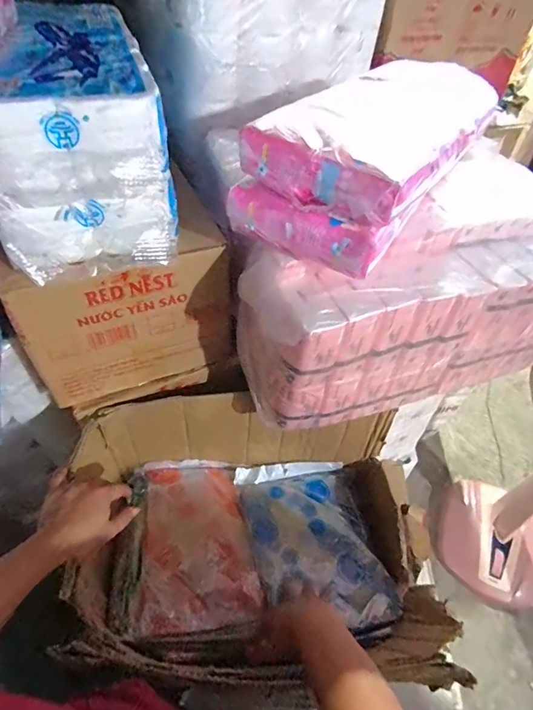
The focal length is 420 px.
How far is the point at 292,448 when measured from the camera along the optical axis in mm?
783

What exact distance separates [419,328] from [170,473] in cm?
53.0

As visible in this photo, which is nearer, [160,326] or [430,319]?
[430,319]

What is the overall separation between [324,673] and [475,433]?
1612mm

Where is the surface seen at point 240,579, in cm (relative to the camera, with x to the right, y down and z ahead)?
(-4.2, 35.7, 67.0)

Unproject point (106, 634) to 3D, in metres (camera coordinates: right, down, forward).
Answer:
(-0.179, 0.314, 0.475)

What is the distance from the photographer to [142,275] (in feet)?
1.751

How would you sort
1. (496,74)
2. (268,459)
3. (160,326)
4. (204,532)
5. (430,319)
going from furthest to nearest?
1. (496,74)
2. (268,459)
3. (204,532)
4. (160,326)
5. (430,319)

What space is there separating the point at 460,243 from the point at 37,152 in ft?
1.698

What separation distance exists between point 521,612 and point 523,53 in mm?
1989

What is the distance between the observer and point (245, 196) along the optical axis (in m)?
0.462

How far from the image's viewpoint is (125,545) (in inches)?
28.09

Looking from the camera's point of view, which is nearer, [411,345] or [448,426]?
[411,345]

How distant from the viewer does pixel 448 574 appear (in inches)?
55.41

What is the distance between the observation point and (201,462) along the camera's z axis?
0.806 meters

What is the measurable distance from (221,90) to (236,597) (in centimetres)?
80.0

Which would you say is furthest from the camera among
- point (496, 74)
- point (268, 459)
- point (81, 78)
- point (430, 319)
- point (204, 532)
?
point (496, 74)

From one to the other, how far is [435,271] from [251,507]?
50.6cm

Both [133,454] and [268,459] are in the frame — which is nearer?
[133,454]

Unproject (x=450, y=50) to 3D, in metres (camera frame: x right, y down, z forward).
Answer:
(0.365, -0.606, 0.840)

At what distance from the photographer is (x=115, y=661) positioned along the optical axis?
0.448m

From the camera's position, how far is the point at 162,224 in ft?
1.650

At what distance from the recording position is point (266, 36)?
656mm
